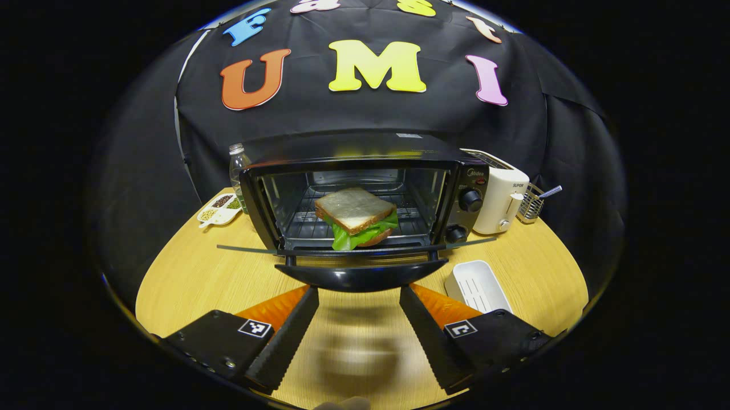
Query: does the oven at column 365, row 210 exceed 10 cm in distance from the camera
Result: yes
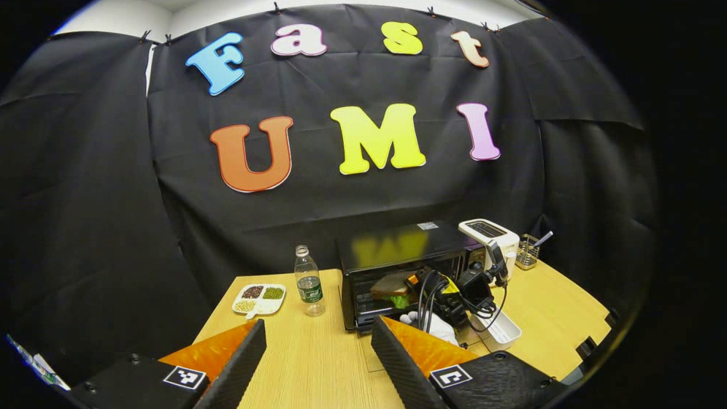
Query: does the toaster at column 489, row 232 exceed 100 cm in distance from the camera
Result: no
